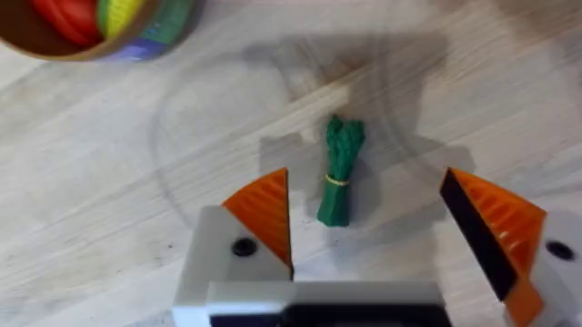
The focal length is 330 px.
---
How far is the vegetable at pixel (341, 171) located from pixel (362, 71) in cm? 8.7
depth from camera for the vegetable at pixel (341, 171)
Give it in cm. 27.7
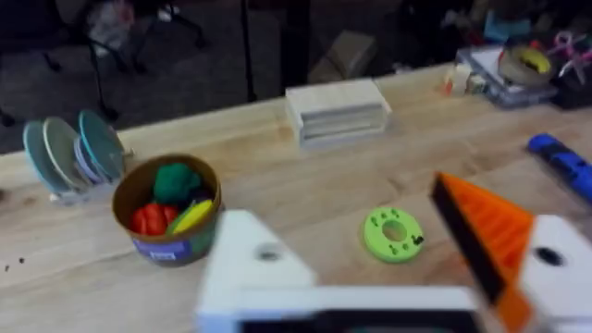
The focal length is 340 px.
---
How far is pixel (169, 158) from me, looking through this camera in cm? 49.2
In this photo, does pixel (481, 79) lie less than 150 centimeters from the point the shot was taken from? yes
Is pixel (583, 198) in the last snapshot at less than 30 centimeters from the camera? no
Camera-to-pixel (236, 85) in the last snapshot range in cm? 222.4
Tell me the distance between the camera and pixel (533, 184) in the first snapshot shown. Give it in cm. 28.5
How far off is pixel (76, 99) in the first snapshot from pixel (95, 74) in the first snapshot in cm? 3.3
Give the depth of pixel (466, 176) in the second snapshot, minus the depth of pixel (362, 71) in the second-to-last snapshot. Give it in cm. 32.8
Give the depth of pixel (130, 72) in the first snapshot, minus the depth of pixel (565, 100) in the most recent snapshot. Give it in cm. -41.8
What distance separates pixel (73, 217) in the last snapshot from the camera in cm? 53.5
